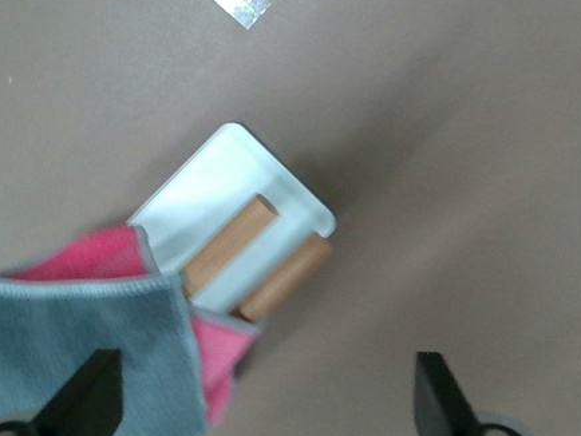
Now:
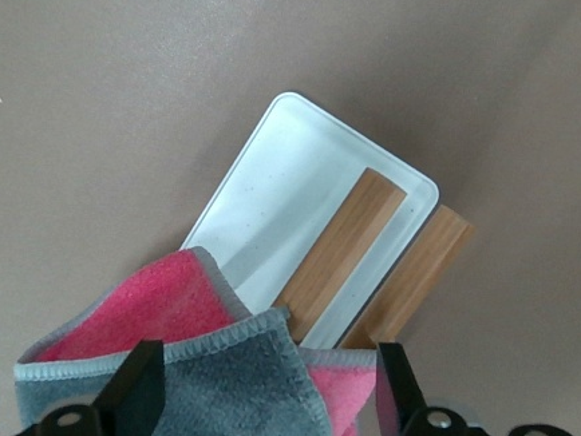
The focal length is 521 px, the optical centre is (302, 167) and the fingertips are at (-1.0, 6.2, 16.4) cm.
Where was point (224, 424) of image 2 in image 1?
[125, 342]
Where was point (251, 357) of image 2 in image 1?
[154, 302]
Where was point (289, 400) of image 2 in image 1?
[173, 336]
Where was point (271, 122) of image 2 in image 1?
[215, 143]
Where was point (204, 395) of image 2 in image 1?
[116, 320]
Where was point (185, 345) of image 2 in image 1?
[112, 287]
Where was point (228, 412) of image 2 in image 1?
[130, 335]
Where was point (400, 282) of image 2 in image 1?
[271, 276]
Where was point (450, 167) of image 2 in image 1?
[346, 205]
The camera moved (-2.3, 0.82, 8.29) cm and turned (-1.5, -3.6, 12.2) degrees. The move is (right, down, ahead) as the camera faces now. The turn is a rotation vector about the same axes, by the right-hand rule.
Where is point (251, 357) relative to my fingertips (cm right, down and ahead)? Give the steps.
Match in image 1: (154, 302)
Lens distortion: small
Corrected for the turn = (154, 302) rotated by (1.5, 3.6, -12.2) degrees = (219, 310)
Parallax in y = 310 − 357 = -47 px
Pixels from centre = 310 − 167 = 143 px
Depth = (focal length × move down − pixels from centre × move ahead) ÷ parallax = (521 × 0.82 − 143 × 8.29) ÷ (-47) = (427.22 − 1185.47) ÷ (-47) = -758.25 ÷ (-47) = 16.1 cm
Right of the camera = (x − centre x) × depth ÷ focal length = (251 − 302) × 16.1 ÷ 521 = -1.6 cm
Down from the camera = (y − centre y) × depth ÷ focal length = (357 − 167) × 16.1 ÷ 521 = 5.9 cm
From the fingertips = (right, down, depth) − fingertips = (-1.6, 5.9, 16.1) − (-1.0, 6.2, 16.4) = (-0.6, -0.3, -0.3) cm
Would closing now pinch that exact spot? yes
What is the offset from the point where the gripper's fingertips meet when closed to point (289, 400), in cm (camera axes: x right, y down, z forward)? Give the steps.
Match in image 1: (173, 336)
Lens distortion: small
Corrected for the turn = (173, 336) rotated by (1.5, 3.6, -12.2) degrees = (244, 339)
Parallax in y = 339 − 400 = -61 px
Pixels from centre = 339 − 167 = 172 px
Depth = (focal length × move down − pixels from centre × move ahead) ÷ parallax = (521 × 0.82 − 172 × 8.29) ÷ (-61) = (427.22 − 1425.88) ÷ (-61) = -998.66 ÷ (-61) = 16.4 cm
Right of the camera = (x − centre x) × depth ÷ focal length = (289 − 302) × 16.4 ÷ 521 = -0.4 cm
Down from the camera = (y − centre y) × depth ÷ focal length = (400 − 167) × 16.4 ÷ 521 = 7.3 cm
From the fingertips = (right, down, depth) − fingertips = (-0.4, 7.3, 16.4) − (-1.0, 6.2, 16.4) = (0.6, 1.1, 0.0) cm
Would closing now pinch that exact spot? maybe
